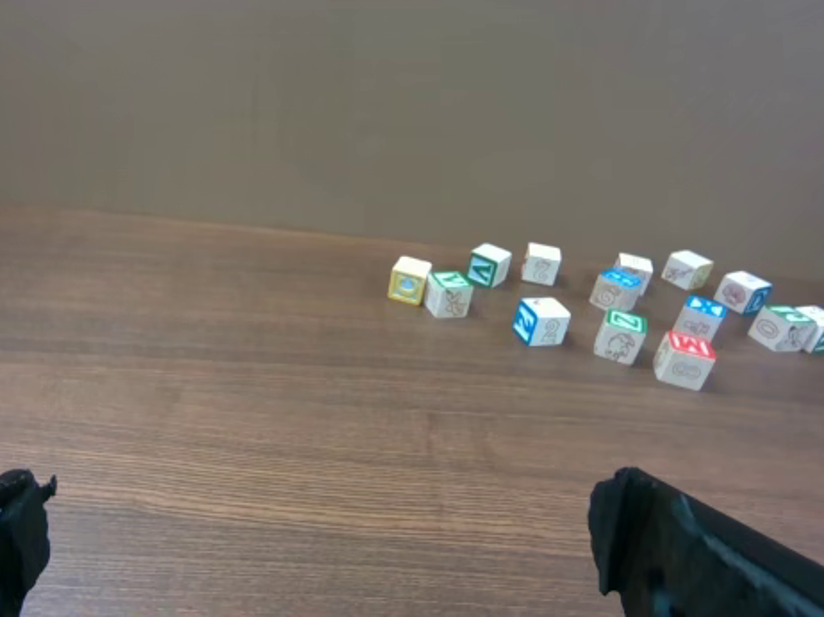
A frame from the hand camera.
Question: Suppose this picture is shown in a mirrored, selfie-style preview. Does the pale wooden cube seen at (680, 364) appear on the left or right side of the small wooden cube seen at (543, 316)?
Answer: left

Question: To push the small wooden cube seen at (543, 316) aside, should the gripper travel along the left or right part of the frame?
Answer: right

